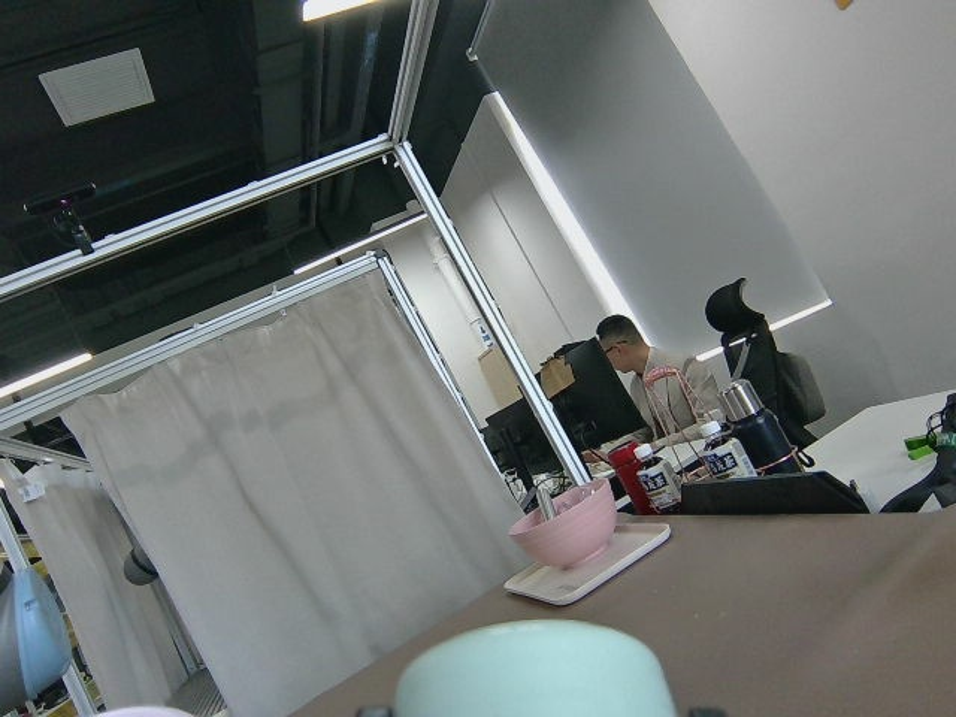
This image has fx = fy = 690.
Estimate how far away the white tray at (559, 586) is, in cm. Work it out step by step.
Real size ≈ 25.7 cm
Edge pixels: (526, 595), (669, 527)
Apparent size = sqrt((669 - 526)^2 + (595 - 527)^2) = 158 px
Depth = focal length * real size / apparent size = 690 * 25.7 / 158 = 112.2 cm
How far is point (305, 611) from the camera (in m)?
1.802
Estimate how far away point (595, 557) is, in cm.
113.6
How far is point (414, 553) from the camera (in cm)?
189.1
